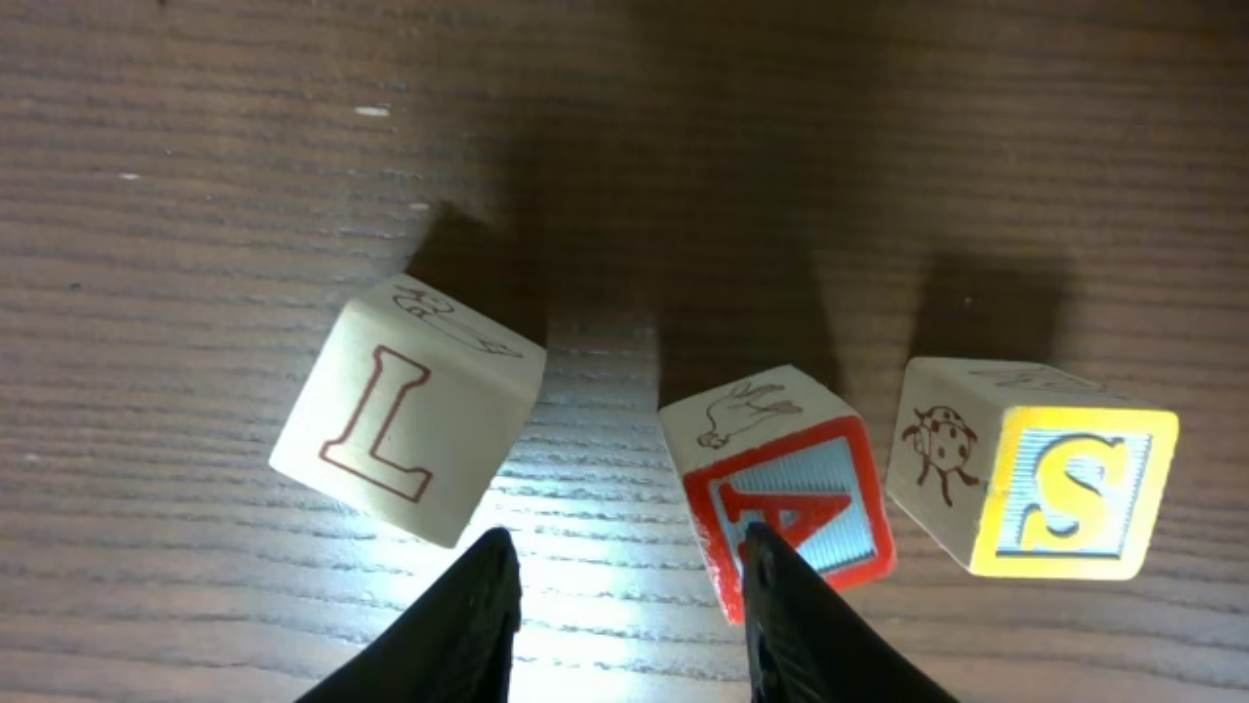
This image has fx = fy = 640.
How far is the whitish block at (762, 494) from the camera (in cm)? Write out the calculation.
Physical size ≈ 2.9 cm
Edges: (693, 517), (871, 458)
Size in the image = √((871 - 693)² + (517 - 458)²) = 188 px
Depth = focal length × physical size / size in the image = 640 × 2.9 / 188 = 9.9 cm
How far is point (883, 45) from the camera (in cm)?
11.4
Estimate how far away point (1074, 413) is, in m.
0.098
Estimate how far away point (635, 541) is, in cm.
13.2
